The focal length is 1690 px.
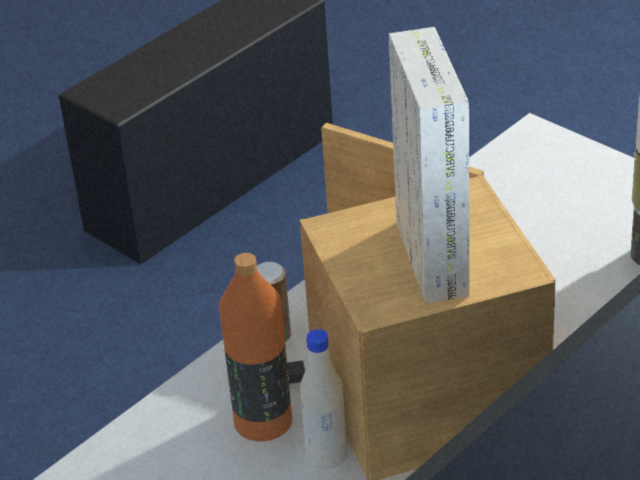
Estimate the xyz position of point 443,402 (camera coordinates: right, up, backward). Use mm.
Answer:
(173, -228, -2373)

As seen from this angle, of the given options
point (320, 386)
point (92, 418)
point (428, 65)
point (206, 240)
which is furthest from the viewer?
point (206, 240)

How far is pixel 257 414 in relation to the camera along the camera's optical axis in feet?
8.086

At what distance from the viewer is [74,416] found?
3.540 metres

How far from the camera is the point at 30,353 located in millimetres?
3703

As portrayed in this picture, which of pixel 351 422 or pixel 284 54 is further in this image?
pixel 284 54

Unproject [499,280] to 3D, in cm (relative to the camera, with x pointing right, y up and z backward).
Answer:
(24.5, -5.5, -231.1)

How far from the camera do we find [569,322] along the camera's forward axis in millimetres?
2664

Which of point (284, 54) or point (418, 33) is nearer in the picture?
point (418, 33)

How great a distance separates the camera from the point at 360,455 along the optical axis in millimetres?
2429

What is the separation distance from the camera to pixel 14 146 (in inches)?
170.42

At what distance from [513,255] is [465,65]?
2.205 metres

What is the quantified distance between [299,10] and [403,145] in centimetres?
180.7

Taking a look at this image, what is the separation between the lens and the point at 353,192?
2.668m

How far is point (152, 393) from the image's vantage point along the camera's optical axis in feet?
8.510

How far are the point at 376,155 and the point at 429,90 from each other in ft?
1.588

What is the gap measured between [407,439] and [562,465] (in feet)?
1.531

